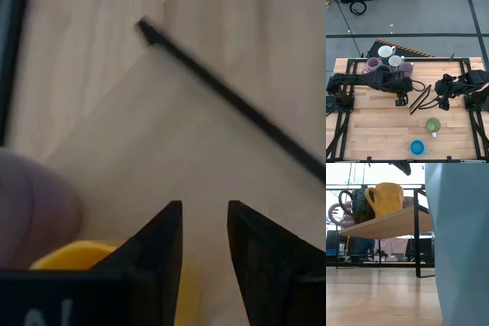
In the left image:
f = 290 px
Query: How far does the camera sit from the yellow mug at (x=72, y=256)?
Result: 15.9 centimetres
Query: The yellow mug at (x=72, y=256) from the point at (x=163, y=94), distance?
Result: 15.0 centimetres
Query: Which is at less depth: the point at (x=209, y=81) or the point at (x=94, y=136)?
Result: the point at (x=209, y=81)
Query: Depth comparison between the point at (x=273, y=226) and the point at (x=278, y=68): which is farther?
Result: the point at (x=278, y=68)
Query: Please tell me whether the point at (x=7, y=223) or the point at (x=279, y=239) is farther from the camera.
Result: the point at (x=7, y=223)
Query: What is the depth value of the point at (x=163, y=94)?
Result: 25.0 centimetres
